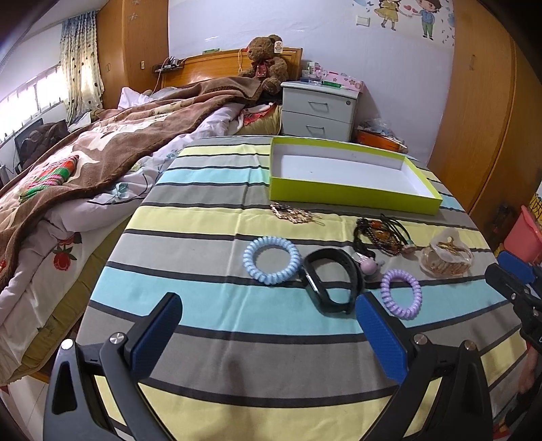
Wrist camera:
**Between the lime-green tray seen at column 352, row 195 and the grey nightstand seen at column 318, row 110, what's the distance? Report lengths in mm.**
Roughly 902mm in a straight line.

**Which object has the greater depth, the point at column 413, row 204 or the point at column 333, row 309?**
I'd go with the point at column 413, row 204.

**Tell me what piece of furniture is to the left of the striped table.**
A bed

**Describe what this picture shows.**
A bedroom with a striped table holding an empty white tray with a lime-green rim and several hair ties and small accessories, with a bed, a grey nightstand and a teddy bear behind it and black gripper fingers in front.

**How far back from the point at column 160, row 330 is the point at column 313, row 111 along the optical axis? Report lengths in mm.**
by 855mm

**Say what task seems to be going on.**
The gripper seems set to pick up the small hair accessories scattered on the table, perhaps to put them in the empty tray.

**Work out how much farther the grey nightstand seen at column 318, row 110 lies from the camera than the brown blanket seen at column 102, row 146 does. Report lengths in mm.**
Estimated 330mm.

